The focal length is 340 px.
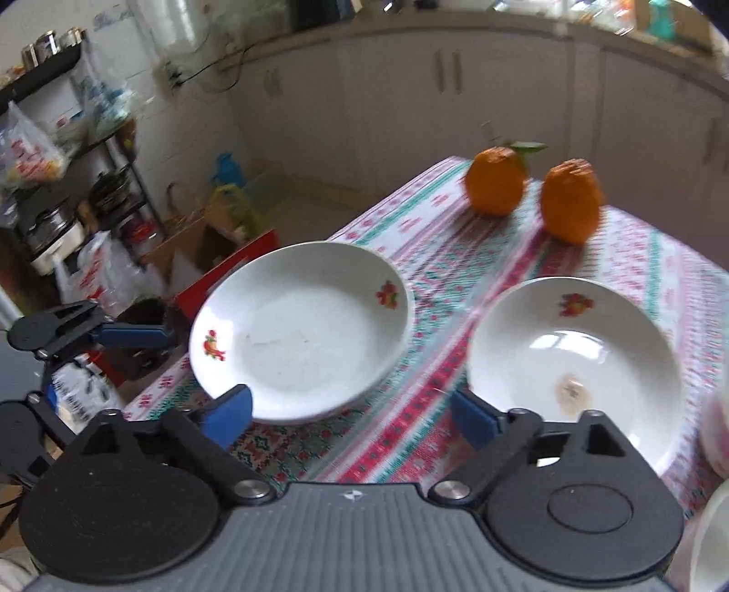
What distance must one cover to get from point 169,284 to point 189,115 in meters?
0.993

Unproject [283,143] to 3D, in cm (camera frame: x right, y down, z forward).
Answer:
(-35.2, -84.4, 151.7)

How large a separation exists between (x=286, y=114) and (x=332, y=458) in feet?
5.090

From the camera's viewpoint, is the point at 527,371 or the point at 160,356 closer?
the point at 527,371

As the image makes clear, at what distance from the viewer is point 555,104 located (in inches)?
26.74

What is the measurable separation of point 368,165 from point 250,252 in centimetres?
74.0

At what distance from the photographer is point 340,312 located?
1.001ft

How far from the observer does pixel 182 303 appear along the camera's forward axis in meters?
0.749

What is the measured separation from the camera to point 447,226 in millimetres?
378

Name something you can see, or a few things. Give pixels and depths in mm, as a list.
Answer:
- small stain [572,395]: 213 mm

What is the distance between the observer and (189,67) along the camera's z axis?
1211mm

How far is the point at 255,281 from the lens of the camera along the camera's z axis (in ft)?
1.037

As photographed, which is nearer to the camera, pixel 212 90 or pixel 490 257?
pixel 490 257

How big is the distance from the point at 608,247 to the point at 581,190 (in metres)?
0.091

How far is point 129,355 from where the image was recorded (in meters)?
0.858

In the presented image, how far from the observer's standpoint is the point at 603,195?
75.4cm

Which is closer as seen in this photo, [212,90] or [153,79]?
[153,79]

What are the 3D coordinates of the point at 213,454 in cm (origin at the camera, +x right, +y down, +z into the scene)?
(-3.2, 3.3, 6.9)
